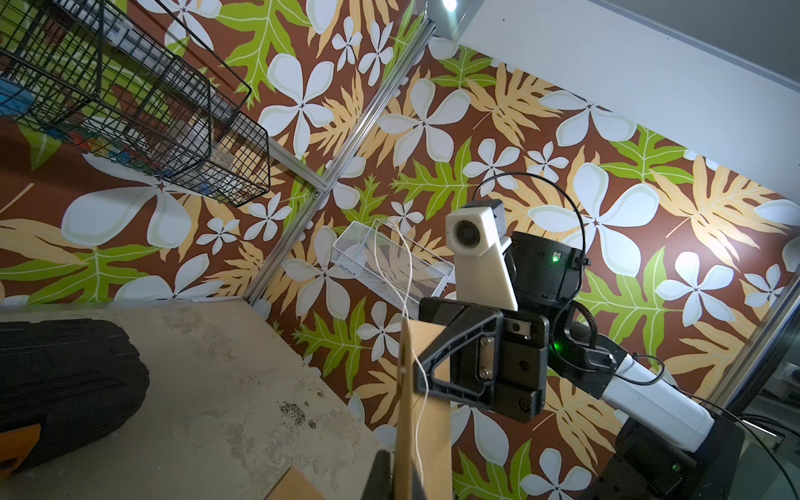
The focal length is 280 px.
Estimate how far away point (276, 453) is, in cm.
44.9
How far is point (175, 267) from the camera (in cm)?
58.9
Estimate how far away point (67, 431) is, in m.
0.272
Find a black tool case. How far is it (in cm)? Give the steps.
Position in the image: (73, 372)
Edge pixels: (70, 319), (76, 448)
Size in pixels = √((76 − 70)² + (448 − 319)²) = 129 px
Physical size ≈ 13.6 cm
Depth = focal length × physical size ÷ size in pixels = 280 × 13.6 ÷ 129 = 29.5 cm
